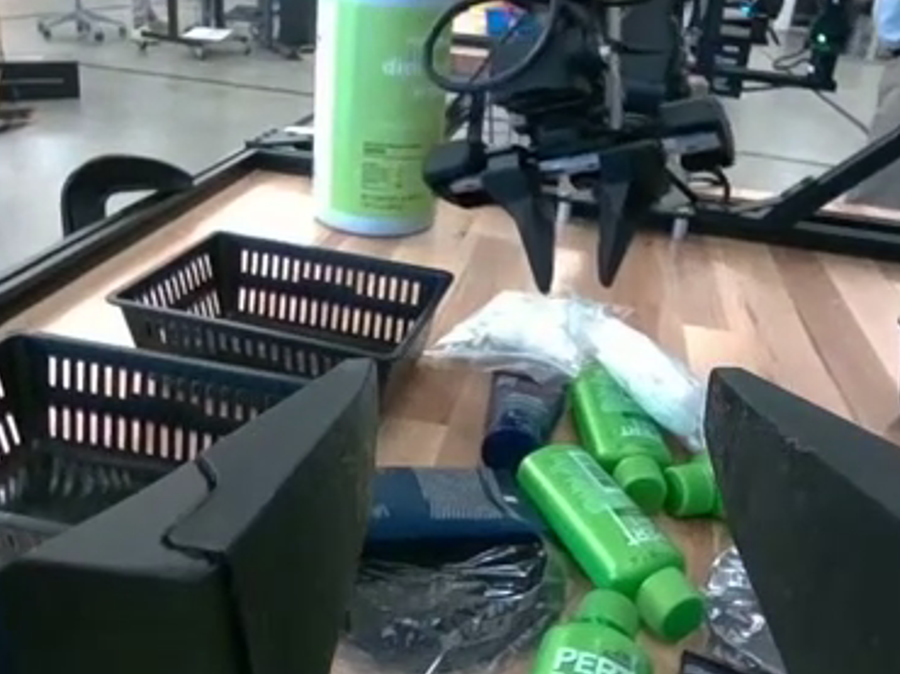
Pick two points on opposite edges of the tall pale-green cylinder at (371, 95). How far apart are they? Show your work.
Actual size ≈ 10.4 cm
Endpoints: (315, 92), (444, 99)
Size in pixels = √((444 − 315)² + (99 − 92)²) = 129 px
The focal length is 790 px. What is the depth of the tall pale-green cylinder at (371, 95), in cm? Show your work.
Depth = focal length × actual size / size in pixels = 790 × 10.4 / 129 = 63.7 cm
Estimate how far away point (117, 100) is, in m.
4.257
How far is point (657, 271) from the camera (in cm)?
65.2
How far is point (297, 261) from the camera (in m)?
0.489
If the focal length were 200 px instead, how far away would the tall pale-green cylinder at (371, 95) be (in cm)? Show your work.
Depth = focal length × actual size / size in pixels = 200 × 10.4 / 129 = 16.1 cm
